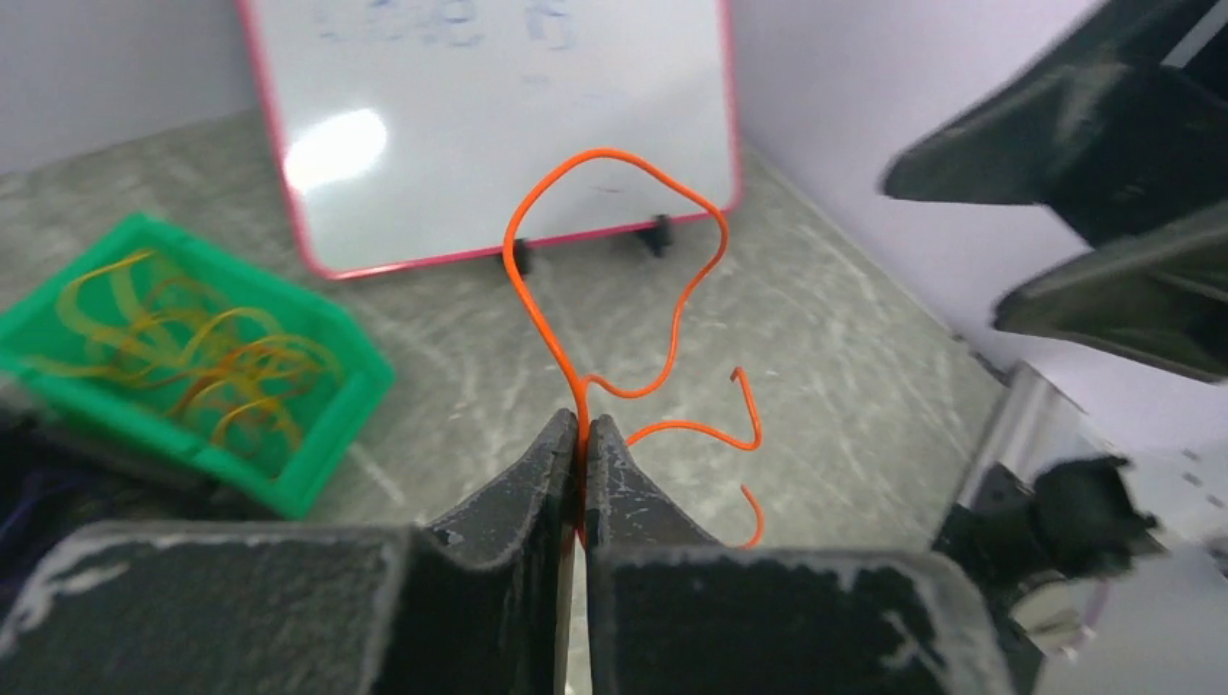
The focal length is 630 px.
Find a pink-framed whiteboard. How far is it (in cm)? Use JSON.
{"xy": [432, 97], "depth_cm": 49.4}
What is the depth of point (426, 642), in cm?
3.7
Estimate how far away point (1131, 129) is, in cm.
19.3
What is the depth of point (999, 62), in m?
0.630
